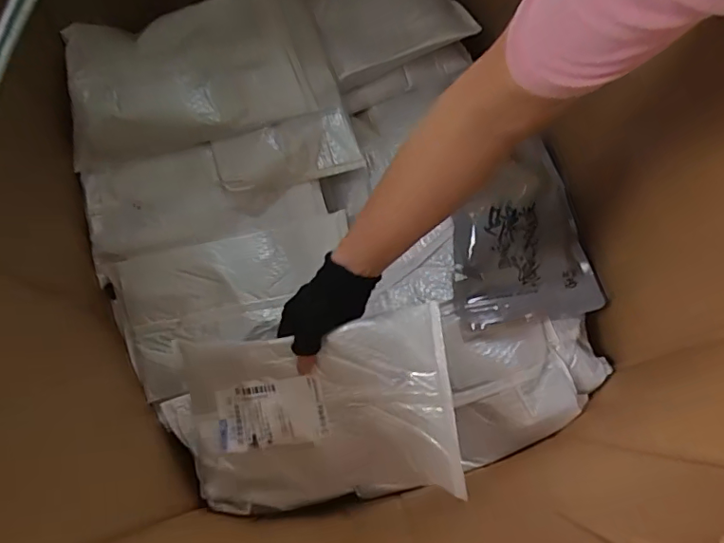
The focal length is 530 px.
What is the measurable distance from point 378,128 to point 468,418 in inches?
17.29

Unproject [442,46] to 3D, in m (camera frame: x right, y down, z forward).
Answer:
(0.112, -0.311, 0.731)

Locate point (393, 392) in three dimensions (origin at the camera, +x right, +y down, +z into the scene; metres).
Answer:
(0.032, 0.126, 0.547)

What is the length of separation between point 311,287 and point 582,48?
34.6 cm

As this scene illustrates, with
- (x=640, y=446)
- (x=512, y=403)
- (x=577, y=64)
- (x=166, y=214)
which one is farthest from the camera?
(x=166, y=214)

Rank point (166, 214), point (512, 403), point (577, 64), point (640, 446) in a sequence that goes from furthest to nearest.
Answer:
point (166, 214) → point (512, 403) → point (640, 446) → point (577, 64)

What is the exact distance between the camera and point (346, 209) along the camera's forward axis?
755 millimetres

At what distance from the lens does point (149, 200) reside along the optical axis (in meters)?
0.706

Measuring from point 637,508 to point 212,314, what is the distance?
518 millimetres

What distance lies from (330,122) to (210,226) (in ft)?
0.714

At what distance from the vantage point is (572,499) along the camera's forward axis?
0.437 m

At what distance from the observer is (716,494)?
1.025 ft

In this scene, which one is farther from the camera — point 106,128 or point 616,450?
point 106,128

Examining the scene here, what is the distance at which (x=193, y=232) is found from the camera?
2.333 feet

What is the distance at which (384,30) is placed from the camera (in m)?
0.724

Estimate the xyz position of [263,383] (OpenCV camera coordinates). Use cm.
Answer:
(-10.6, 12.1, 56.6)

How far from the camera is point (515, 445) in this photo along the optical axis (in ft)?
2.111

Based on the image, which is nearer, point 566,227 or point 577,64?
point 577,64

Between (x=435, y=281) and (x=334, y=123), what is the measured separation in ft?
0.842

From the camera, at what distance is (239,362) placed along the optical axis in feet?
1.866

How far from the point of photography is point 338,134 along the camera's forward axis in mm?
726

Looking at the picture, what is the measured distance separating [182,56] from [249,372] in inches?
17.07

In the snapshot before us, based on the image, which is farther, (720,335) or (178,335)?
(178,335)
